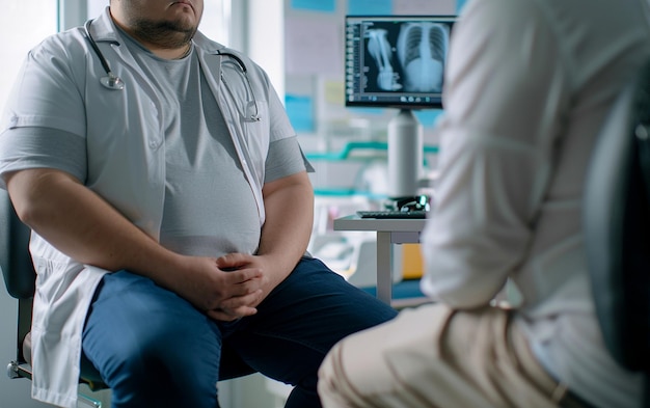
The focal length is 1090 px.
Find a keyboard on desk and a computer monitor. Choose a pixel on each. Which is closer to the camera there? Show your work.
Keyboard on desk: pixel (393, 214), depth ~ 366.4 cm
Computer monitor: pixel (396, 60), depth ~ 406.2 cm
Comparison: 366.4 < 406.2
Closer to the camera: keyboard on desk
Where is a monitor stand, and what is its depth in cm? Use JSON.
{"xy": [404, 155], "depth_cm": 405.6}
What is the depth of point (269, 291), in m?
3.26
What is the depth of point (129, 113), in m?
3.19
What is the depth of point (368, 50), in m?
4.07
